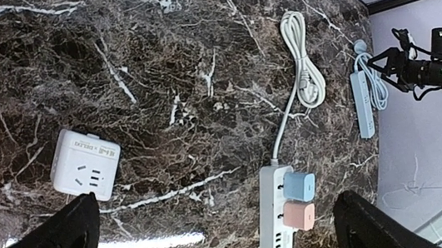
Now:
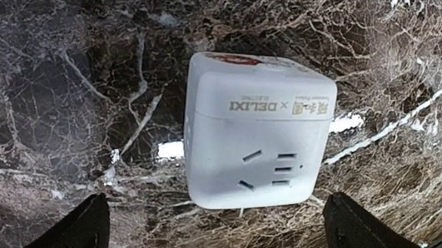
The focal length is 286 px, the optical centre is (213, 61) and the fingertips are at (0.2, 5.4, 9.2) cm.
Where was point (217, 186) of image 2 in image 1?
[66, 179]
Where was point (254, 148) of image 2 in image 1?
[82, 164]
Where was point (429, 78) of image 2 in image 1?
[200, 168]
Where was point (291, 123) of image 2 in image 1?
[98, 156]
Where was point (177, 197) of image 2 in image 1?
[42, 210]
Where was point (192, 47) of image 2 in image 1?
[61, 126]
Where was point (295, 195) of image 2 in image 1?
[100, 193]
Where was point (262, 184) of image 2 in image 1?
[85, 183]
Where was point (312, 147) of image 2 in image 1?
[108, 171]
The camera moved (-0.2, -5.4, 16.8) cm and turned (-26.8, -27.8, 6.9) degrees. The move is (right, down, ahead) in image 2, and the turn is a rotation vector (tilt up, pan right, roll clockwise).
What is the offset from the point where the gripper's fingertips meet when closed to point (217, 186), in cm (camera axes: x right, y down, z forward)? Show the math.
Same point in image 1: (66, 179)
Lens distortion: too large to triangulate
Depth by eye ≈ 10.4 cm
Right of the camera ≈ 0.1 cm
Down from the camera ≈ 4.9 cm
From the fingertips = (right, down, depth) - fingertips = (0.1, 4.9, 10.4) - (0.2, 5.4, 9.2) = (-0.1, -0.5, 1.2) cm
Between the fingers? maybe
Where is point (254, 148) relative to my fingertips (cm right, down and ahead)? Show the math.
Same point in image 1: (82, 164)
Lens distortion: too large to triangulate
Depth by eye ≈ 10.2 cm
Right of the camera = (x - centre x) × depth / focal length = (254 - 213) × 10.2 / 286 = 1.5 cm
Down from the camera = (y - centre y) × depth / focal length = (148 - 61) × 10.2 / 286 = 3.1 cm
From the fingertips = (right, down, depth) - fingertips = (1.5, 3.1, 10.2) - (0.2, 5.4, 9.2) = (1.3, -2.3, 1.0) cm
Between the fingers? no
